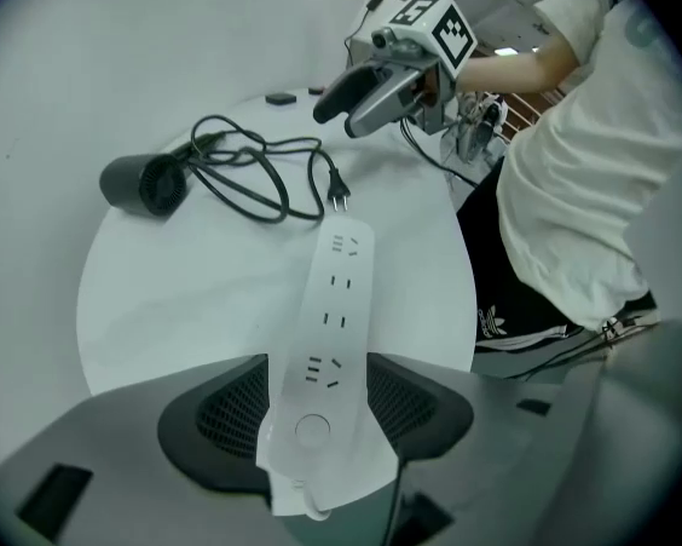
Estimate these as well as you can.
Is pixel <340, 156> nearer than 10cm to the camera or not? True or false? false
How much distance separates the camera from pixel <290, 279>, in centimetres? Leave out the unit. 16.9
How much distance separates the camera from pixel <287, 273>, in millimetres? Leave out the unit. 170
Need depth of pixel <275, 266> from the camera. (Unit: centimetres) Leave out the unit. 17.0
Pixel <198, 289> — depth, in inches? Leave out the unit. 5.8
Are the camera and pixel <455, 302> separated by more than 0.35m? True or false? false
